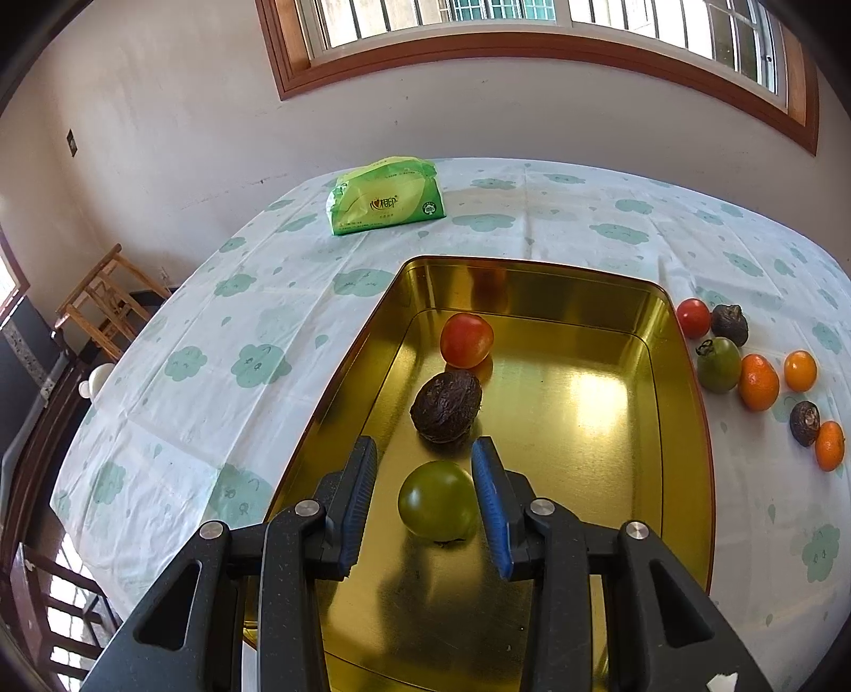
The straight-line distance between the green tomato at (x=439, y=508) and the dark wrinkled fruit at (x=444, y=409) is 5 centimeters.
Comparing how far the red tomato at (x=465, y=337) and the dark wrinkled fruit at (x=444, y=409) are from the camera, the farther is the red tomato.
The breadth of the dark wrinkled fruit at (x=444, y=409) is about 3 centimeters.
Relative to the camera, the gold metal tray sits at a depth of 18 centimeters.
